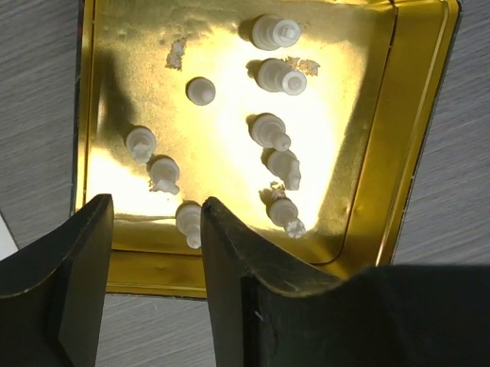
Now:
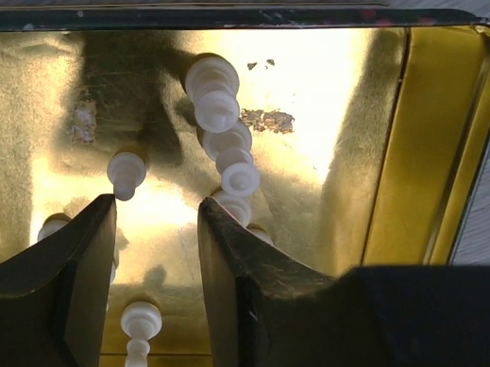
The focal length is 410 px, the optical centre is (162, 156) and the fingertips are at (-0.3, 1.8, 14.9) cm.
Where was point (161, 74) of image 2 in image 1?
[235, 24]
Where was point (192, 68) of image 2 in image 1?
[258, 20]
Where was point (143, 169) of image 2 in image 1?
[214, 90]
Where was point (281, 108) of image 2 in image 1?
[312, 57]
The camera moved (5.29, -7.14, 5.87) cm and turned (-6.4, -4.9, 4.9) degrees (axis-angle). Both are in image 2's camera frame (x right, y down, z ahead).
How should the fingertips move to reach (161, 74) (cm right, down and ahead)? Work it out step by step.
In image 1: (235, 24)
Lens distortion: small
Without the rotation = (235, 24) rotated by (6.4, 4.9, -4.9) degrees = (262, -39)
Parallax in y = -39 - 74 = -113 px
Pixels from centre = -39 - 156 = -195 px
Depth = (focal length * move down - pixels from centre * move ahead) / parallax = (410 * (-7.14) - (-195) * 5.87) / (-113) = (-2927.4 - (-1144.65)) / (-113) = -1782.75 / (-113) = 15.8 cm
Right of the camera = (x - centre x) * depth / focal length = (161 - 162) * 15.8 / 410 = 0.0 cm
Down from the camera = (y - centre y) * depth / focal length = (74 - 156) * 15.8 / 410 = -3.2 cm
Offset = (right, down, depth) - fingertips = (0.0, -3.2, 15.8) - (-0.3, 1.8, 14.9) = (0.3, -5.0, 0.9) cm
Between the fingers? no
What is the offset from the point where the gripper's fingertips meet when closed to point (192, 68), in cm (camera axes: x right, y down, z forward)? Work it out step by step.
In image 1: (258, 20)
Lens distortion: small
Without the rotation = (258, 20) rotated by (6.4, 4.9, -4.9) degrees = (286, -47)
Parallax in y = -47 - 68 = -115 px
Pixels from centre = -47 - 156 = -203 px
Depth = (focal length * move down - pixels from centre * move ahead) / parallax = (410 * (-7.14) - (-203) * 5.87) / (-115) = (-2927.4 - (-1191.61)) / (-115) = -1735.79 / (-115) = 15.1 cm
Right of the camera = (x - centre x) * depth / focal length = (192 - 162) * 15.1 / 410 = 1.1 cm
Down from the camera = (y - centre y) * depth / focal length = (68 - 156) * 15.1 / 410 = -3.2 cm
Offset = (right, down, depth) - fingertips = (1.1, -3.2, 15.1) - (-0.3, 1.8, 14.9) = (1.4, -5.0, 0.2) cm
Between the fingers? no
